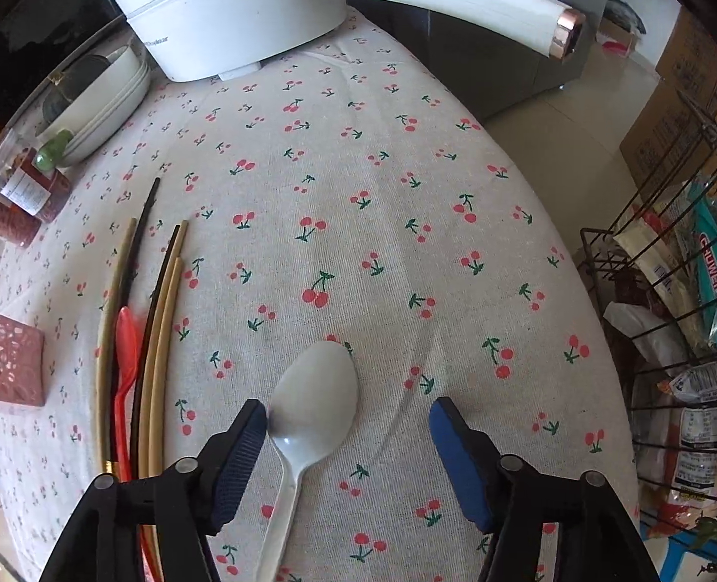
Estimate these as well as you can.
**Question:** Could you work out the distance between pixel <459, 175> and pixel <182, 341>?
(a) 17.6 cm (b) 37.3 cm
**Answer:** a

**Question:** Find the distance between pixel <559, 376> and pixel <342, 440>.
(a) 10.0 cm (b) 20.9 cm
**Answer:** a

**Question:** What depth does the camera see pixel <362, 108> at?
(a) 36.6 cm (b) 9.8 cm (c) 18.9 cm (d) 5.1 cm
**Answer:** c

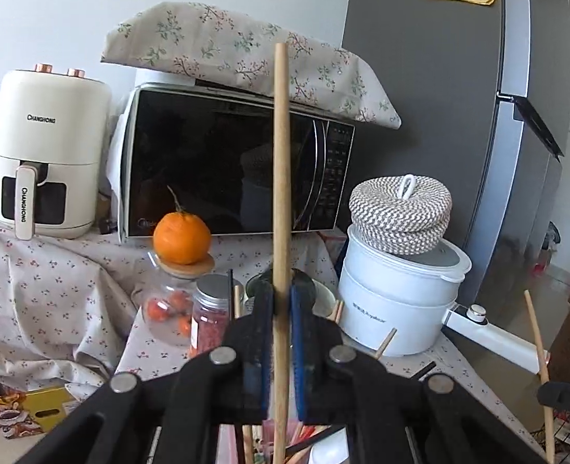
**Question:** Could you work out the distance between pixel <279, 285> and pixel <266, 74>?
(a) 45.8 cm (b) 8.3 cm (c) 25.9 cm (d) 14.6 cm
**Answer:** a

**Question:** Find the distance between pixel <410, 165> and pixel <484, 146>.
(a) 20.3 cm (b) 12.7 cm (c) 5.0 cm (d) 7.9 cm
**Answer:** a

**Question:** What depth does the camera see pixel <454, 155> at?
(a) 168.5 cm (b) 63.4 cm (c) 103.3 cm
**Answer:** b

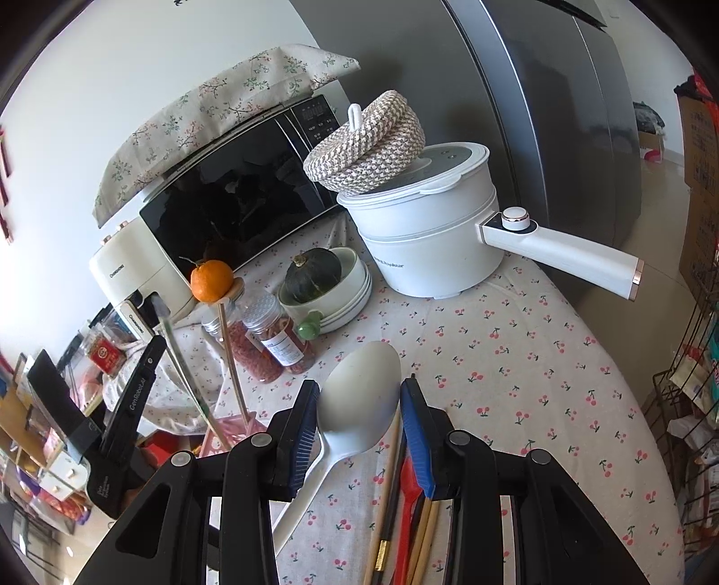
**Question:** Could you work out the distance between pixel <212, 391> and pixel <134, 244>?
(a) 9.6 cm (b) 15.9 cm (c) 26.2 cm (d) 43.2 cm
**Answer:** d

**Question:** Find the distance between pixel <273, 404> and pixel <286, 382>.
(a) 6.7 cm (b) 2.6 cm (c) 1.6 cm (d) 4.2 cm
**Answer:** d

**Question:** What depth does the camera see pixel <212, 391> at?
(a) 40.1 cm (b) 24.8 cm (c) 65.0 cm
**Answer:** c

